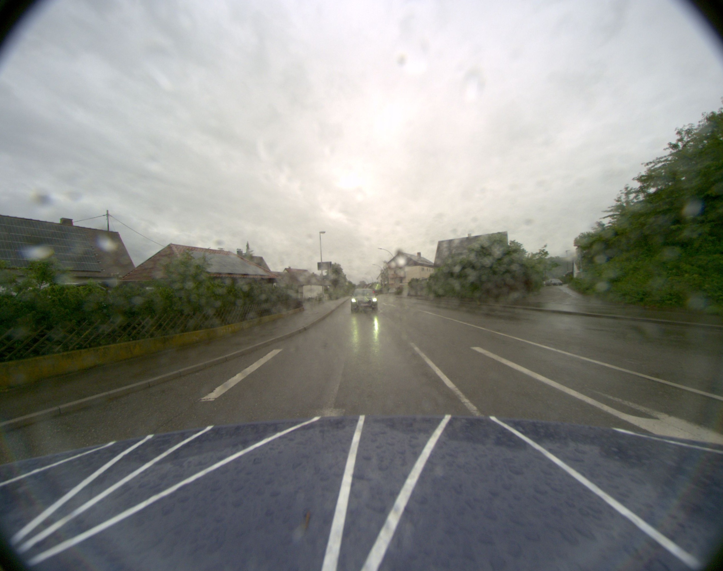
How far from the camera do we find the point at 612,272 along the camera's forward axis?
15.1 metres

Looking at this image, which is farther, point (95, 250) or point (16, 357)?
point (95, 250)

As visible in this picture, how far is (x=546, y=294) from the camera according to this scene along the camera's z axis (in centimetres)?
2098

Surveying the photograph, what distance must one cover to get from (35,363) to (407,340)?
7959mm

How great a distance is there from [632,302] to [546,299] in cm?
581

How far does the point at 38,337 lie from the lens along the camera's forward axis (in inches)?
186

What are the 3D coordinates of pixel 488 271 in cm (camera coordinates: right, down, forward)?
(1024, -137, 2074)

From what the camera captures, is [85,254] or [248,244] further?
[248,244]

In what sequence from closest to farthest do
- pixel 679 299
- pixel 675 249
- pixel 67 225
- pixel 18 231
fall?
pixel 679 299 < pixel 675 249 < pixel 18 231 < pixel 67 225

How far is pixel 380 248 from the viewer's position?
174 feet

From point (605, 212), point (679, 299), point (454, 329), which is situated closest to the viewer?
point (454, 329)

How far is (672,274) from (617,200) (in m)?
8.94

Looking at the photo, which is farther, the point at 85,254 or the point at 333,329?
the point at 85,254

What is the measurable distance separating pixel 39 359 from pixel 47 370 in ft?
0.79

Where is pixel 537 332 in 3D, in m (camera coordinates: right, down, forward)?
(5.81, 1.45, 8.42)

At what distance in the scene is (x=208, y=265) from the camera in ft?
39.1

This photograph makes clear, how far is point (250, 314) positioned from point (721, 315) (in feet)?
56.2

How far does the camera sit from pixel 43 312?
4886mm

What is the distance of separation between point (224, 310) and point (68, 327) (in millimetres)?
3864

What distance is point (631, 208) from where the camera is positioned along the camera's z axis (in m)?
16.9

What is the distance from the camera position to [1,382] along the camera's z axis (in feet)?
14.1

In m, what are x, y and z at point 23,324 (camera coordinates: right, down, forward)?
(-6.07, 0.65, 4.54)

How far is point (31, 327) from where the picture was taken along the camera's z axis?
4.81 meters
